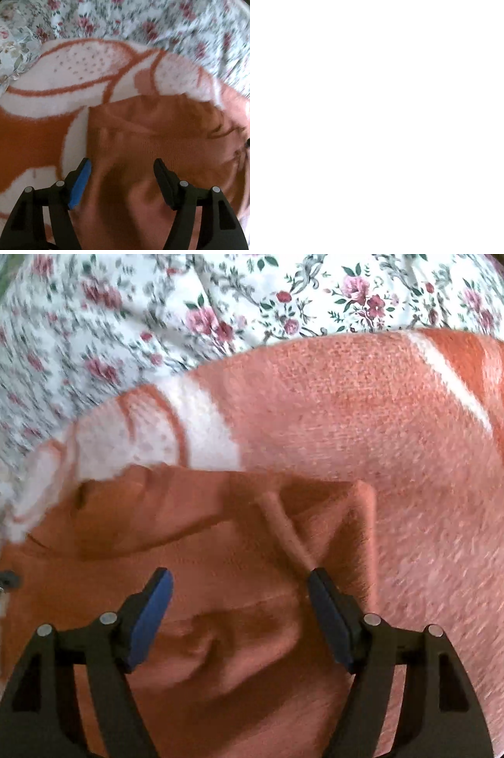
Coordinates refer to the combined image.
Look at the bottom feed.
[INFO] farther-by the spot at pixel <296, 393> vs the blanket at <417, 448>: 4 centimeters.
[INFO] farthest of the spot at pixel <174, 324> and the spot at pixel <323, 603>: The spot at pixel <174, 324>.
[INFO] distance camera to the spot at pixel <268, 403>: 18 centimeters.
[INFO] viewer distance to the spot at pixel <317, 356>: 16 centimeters.
